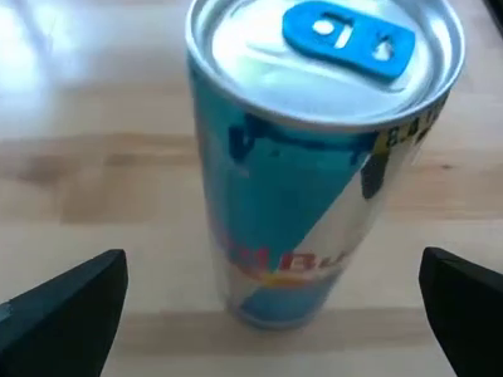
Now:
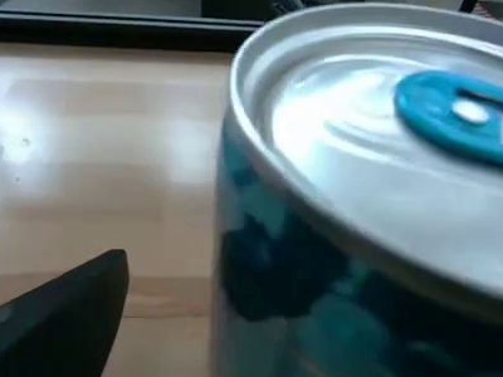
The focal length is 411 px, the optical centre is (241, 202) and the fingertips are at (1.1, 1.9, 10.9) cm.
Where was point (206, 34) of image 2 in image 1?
out of view
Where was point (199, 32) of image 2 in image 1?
out of view
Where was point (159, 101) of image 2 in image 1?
out of view
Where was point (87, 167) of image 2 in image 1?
[118, 52]
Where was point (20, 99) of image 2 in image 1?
out of view
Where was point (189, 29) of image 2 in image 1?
out of view
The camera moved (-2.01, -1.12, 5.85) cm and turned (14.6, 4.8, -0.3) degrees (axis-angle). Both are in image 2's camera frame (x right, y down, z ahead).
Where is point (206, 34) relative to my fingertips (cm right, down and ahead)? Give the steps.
Match in image 1: out of view, so can't triangulate
Estimated depth ≈ 32.2 cm
Right of the camera = (x − centre x) × depth ÷ focal length = (206 − 241) × 32.2 ÷ 411 = -2.7 cm
Down from the camera = (y − centre y) × depth ÷ focal length = (34 − 202) × 32.2 ÷ 411 = -13.2 cm
From the fingertips = (right, down, depth) − fingertips = (-2.7, -13.2, 32.2) − (1.1, 1.9, 10.9) = (-3.8, -15.1, 21.3) cm
Is that point where the fingertips would close? no
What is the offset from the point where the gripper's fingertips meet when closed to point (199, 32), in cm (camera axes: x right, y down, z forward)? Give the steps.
Match in image 1: out of view, so can't triangulate
Estimated depth ≈ 32.1 cm
Right of the camera = (x − centre x) × depth ÷ focal length = (199 − 241) × 32.1 ÷ 411 = -3.3 cm
Down from the camera = (y − centre y) × depth ÷ focal length = (32 − 202) × 32.1 ÷ 411 = -13.3 cm
From the fingertips = (right, down, depth) − fingertips = (-3.3, -13.3, 32.1) − (1.1, 1.9, 10.9) = (-4.4, -15.2, 21.2) cm
Is that point where the fingertips would close? no
